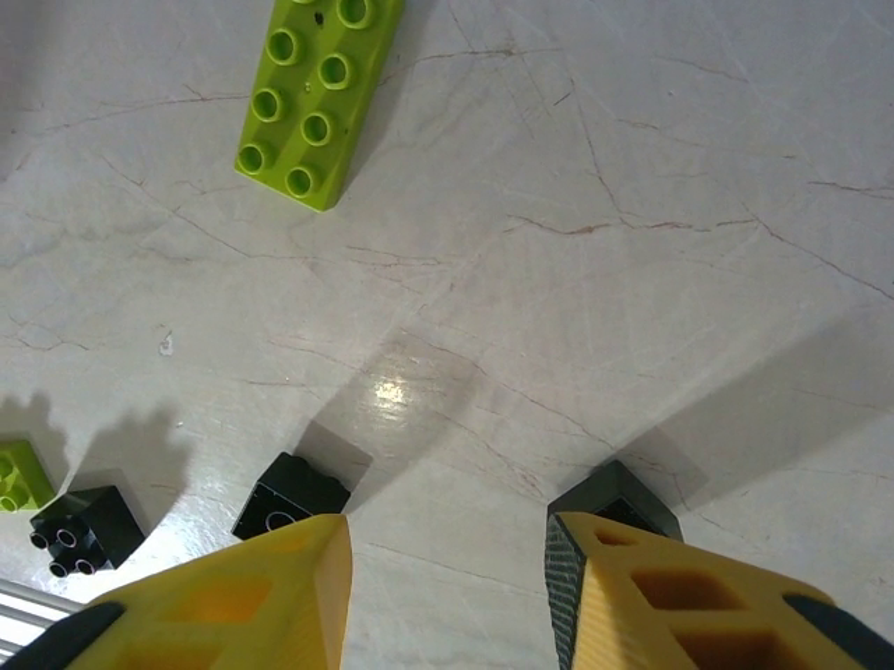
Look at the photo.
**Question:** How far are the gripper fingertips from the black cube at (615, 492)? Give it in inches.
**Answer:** The gap is 3.6 in.

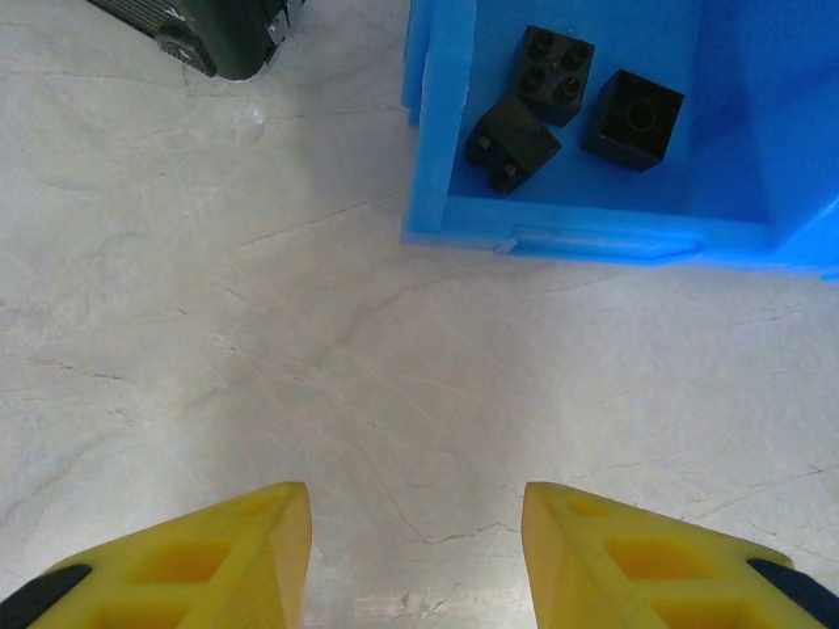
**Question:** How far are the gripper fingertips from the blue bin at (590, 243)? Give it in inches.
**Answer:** The gap is 5.5 in.

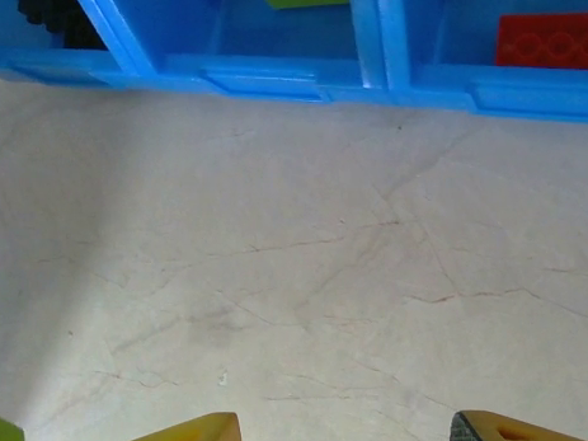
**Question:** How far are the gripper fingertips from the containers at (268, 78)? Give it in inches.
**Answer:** The gap is 9.0 in.

